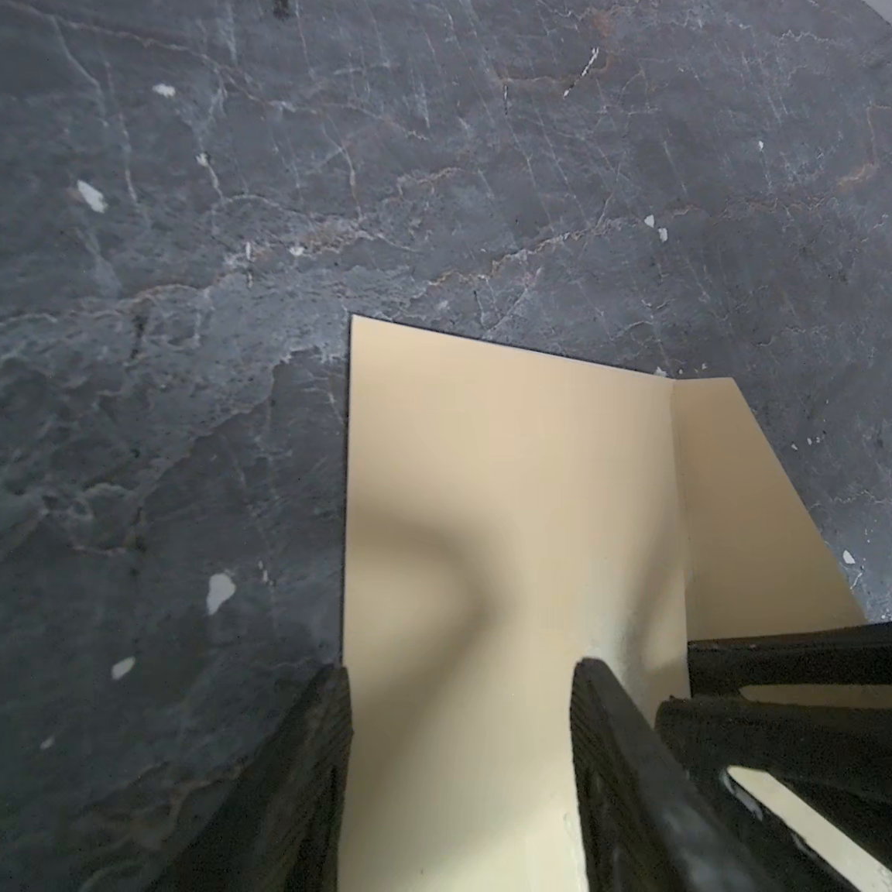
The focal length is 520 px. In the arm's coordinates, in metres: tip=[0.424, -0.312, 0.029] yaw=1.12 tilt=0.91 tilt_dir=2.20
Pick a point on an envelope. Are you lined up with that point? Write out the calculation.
Envelope: pixel (494, 486)
Where the gripper would land if lowered vertically: (421, 689)
Error right in the picture ≈ 0.018 m
Error up in the picture ≈ 0.041 m
Picture right, in the arm's axes = (cos(yaw), sin(yaw)) = (cos(1.12), sin(1.12)) = (0.436, 0.900)
Picture up, in the arm's axes = (-sin(yaw), cos(yaw)) = (-0.900, 0.436)
Move = error right × picture right + error up × picture up = 0.018 × (0.436, 0.900) + 0.041 × (-0.900, 0.436) = (-0.029, 0.034) m
New position = tip + move = (0.424, -0.312) + (-0.029, 0.034) = (0.395, -0.278) m
Distance to move = √((-0.029)² + 0.034²) = 0.045 m
Lined up (within 0.02 m)? 0.045 ≥ 0.02, so no
